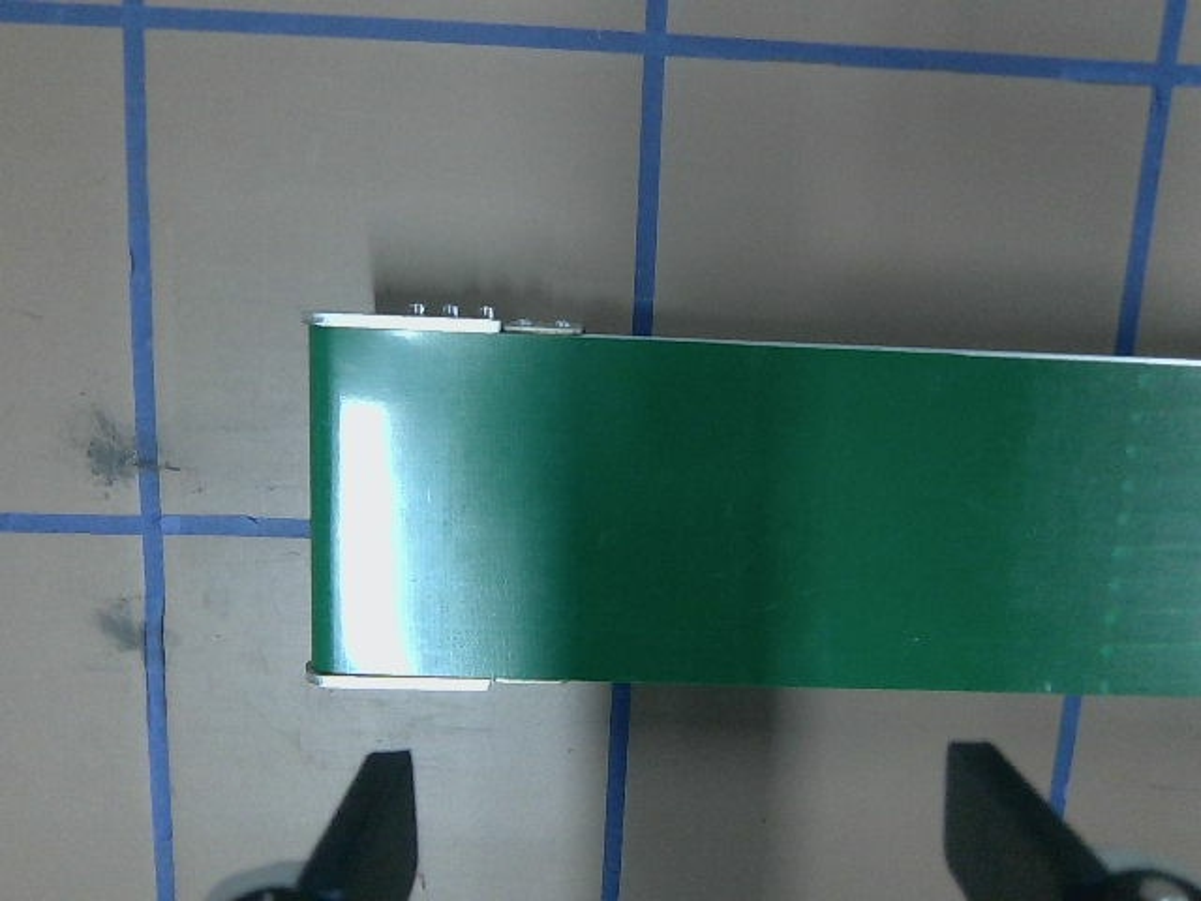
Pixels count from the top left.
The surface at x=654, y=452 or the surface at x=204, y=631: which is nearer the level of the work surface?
the surface at x=204, y=631
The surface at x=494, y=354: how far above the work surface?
7.0 cm
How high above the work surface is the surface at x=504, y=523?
7.0 cm
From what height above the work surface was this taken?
42.9 cm
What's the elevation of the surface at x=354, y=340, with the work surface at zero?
7.0 cm
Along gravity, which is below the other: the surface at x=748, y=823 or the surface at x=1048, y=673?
the surface at x=748, y=823
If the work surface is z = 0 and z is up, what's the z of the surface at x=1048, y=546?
6.9 cm
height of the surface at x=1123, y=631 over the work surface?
7.0 cm
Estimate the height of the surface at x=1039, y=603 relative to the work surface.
7.0 cm
